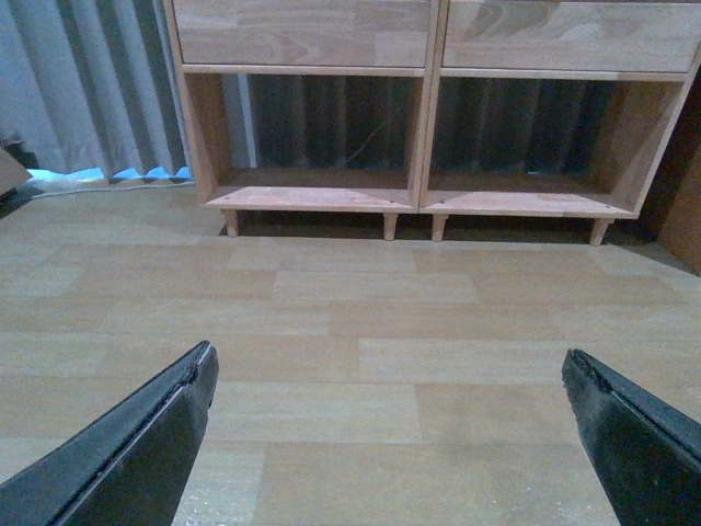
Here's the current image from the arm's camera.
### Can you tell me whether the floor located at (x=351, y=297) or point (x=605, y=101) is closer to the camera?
The floor located at (x=351, y=297).

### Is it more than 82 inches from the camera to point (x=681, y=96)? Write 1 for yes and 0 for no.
0

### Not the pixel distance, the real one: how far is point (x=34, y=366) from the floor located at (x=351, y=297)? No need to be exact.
Approx. 63 centimeters.

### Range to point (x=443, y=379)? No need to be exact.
Approx. 79 centimeters.

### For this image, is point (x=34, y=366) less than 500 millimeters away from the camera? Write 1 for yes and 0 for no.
0

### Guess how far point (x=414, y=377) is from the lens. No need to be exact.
Approx. 80 centimeters.

